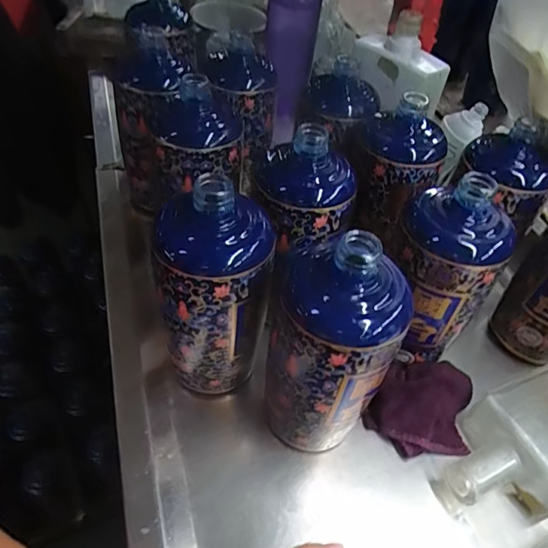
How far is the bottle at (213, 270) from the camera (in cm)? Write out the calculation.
Endpoints: (213, 172), (213, 395)
True size ≈ 16.4 cm
Size in pixels = 395 - 172 = 223 px
Focal length ≈ 460 px
Distance = focal length · true size / size in pixels = 460 · 16.4 / 223 = 33.8 cm
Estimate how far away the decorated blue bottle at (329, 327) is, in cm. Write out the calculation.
Endpoints: (373, 235), (287, 445)
True size ≈ 15.4 cm
Size in pixels = √((373 - 287)² + (445 - 235)²) = 227 px
Distance = focal length · true size / size in pixels = 460 · 15.4 / 227 = 31.2 cm
